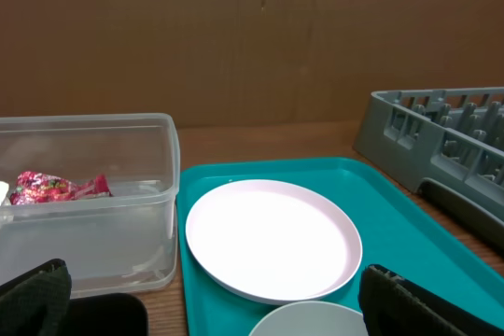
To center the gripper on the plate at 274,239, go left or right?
right
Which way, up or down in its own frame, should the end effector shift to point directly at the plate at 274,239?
down
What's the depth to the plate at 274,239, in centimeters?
33.8 centimetres
